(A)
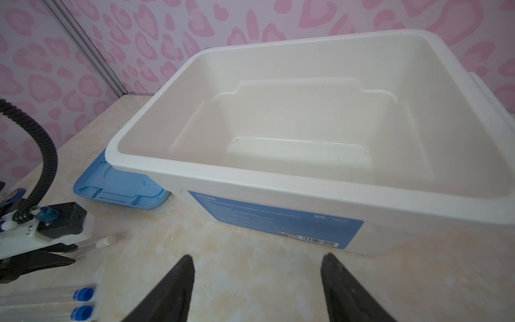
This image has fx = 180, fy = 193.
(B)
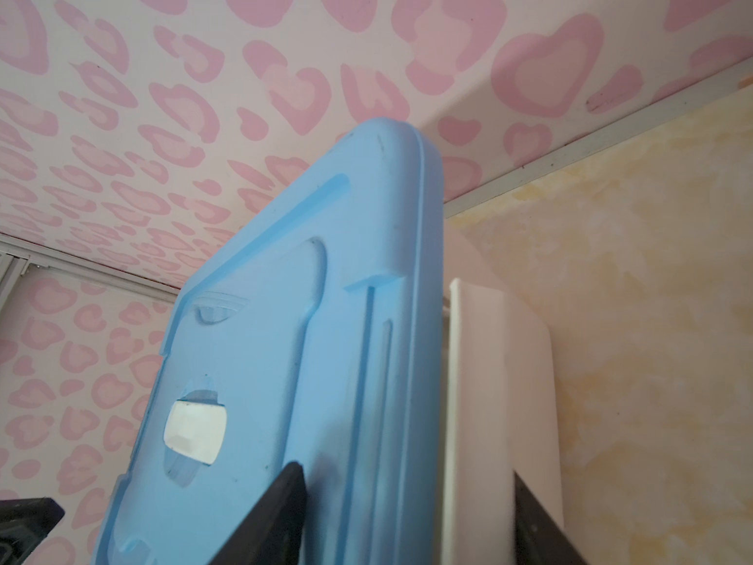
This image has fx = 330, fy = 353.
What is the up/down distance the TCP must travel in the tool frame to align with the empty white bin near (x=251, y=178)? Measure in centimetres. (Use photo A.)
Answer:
Up: 1.9 centimetres.
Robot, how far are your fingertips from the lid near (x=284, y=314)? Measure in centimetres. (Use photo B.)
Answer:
7.6 centimetres.
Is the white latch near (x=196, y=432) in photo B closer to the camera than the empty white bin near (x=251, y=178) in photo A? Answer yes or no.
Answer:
No.
